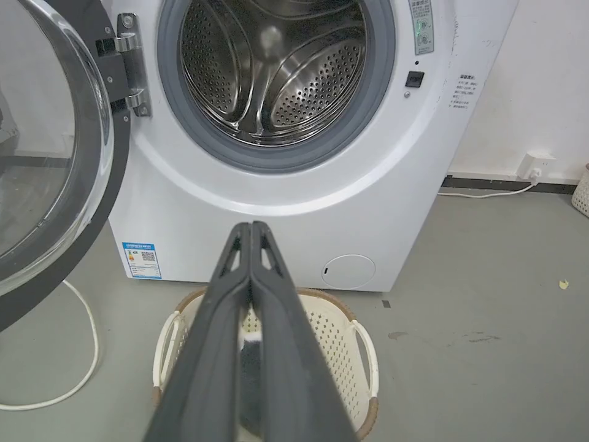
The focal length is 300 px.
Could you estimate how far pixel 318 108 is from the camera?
1.641 feet

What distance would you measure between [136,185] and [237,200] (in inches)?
7.18

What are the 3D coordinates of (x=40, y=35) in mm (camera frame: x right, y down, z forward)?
(-243, -180, 256)

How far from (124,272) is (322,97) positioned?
59.7 cm

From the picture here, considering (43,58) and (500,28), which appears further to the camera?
(500,28)

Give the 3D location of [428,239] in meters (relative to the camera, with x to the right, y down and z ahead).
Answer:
(0.401, 0.056, 0.938)

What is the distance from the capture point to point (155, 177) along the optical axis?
0.498m

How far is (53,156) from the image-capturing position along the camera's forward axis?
1.052 ft

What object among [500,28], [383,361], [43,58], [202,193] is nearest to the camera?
[43,58]

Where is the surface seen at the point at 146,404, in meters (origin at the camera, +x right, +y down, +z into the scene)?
(-0.254, 0.319, 0.472)

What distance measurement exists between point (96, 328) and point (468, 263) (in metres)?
0.957

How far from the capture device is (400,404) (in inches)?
21.51

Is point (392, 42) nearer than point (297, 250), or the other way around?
point (392, 42)

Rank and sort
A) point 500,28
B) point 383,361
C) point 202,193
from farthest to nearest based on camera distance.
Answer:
point 383,361
point 202,193
point 500,28

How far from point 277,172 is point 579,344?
79.2cm

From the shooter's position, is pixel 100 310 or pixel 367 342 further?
pixel 100 310

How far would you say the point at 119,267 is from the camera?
696 mm

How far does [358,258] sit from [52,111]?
0.564 meters

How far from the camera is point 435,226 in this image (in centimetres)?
99.5

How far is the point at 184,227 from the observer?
1.844 ft

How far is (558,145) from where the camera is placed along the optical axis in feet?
3.681

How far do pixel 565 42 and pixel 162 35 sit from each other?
44.80 inches

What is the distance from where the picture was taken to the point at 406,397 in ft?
1.833
